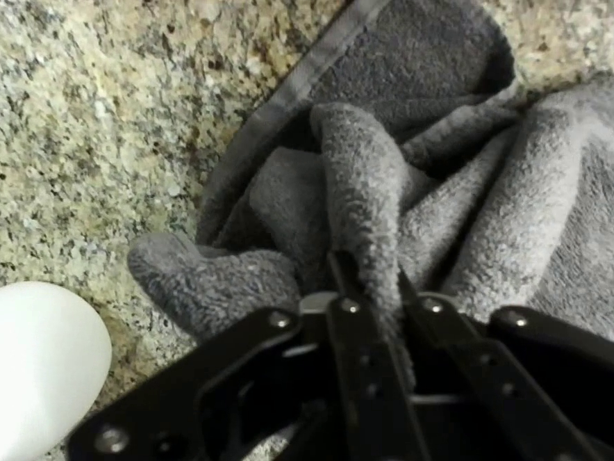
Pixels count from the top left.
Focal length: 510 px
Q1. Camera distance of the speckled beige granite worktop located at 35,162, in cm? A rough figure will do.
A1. about 37cm

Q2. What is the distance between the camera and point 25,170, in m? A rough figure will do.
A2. about 0.37m

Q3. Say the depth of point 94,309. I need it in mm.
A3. about 413mm

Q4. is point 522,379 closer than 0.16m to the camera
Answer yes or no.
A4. yes

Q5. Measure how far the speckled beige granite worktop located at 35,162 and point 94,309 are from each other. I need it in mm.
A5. about 127mm

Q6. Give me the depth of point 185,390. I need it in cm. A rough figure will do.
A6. about 10cm

